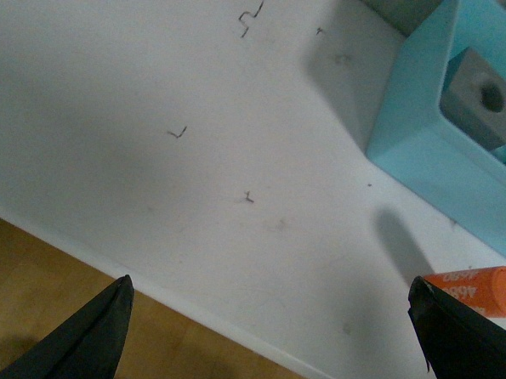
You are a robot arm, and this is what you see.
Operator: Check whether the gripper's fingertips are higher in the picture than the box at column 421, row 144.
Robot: No.
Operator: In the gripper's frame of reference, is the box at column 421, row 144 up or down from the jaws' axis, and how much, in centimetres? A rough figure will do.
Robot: Move 4 cm down.
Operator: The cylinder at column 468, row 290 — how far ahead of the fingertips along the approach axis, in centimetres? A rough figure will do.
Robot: 16 cm or so.
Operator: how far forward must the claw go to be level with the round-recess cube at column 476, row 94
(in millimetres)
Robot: Around 314 mm forward.
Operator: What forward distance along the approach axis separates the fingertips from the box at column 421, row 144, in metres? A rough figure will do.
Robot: About 0.25 m.
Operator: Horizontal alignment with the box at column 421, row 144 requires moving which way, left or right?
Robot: Right.
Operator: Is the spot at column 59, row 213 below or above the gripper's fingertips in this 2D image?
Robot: In the 2D image, the spot at column 59, row 213 is above the gripper's fingertips.
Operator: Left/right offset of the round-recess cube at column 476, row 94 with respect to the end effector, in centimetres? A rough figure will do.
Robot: It comes to 26 cm right.
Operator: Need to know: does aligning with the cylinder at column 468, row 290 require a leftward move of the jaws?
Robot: No
